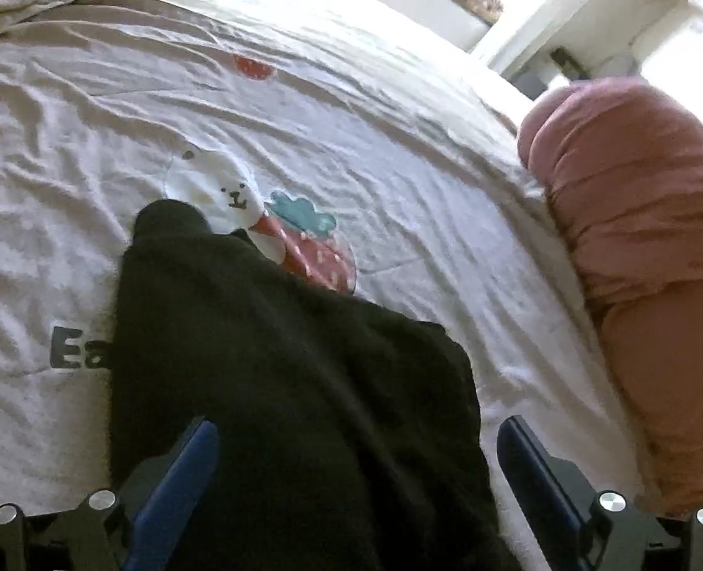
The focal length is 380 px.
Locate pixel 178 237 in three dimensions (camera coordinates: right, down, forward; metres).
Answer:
(-0.091, -0.027, 0.187)

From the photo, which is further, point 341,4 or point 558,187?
point 341,4

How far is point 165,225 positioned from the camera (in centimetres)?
19.4

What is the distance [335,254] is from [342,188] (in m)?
0.082

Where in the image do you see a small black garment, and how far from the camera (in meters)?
(295, 423), 0.152 meters

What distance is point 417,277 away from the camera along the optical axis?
1.072 ft

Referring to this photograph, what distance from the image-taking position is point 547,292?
44.8 centimetres

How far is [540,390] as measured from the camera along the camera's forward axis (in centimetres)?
32.9

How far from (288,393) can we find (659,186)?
1.558ft

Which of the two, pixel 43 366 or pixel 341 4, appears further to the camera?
pixel 341 4

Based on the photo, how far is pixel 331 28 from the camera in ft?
2.185

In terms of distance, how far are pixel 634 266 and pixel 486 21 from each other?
2679mm

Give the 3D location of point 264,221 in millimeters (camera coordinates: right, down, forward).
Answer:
(-62, -46, 266)

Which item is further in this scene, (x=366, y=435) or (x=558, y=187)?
(x=558, y=187)

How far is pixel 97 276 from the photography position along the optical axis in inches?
7.24

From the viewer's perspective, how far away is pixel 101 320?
17.4cm

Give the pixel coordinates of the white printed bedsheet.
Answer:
[15,175]

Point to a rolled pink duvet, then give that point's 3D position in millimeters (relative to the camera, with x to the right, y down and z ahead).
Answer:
(679, 311), at (388, 20, 330)

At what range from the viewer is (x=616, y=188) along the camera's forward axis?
0.399 metres

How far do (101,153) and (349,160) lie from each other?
0.765 ft
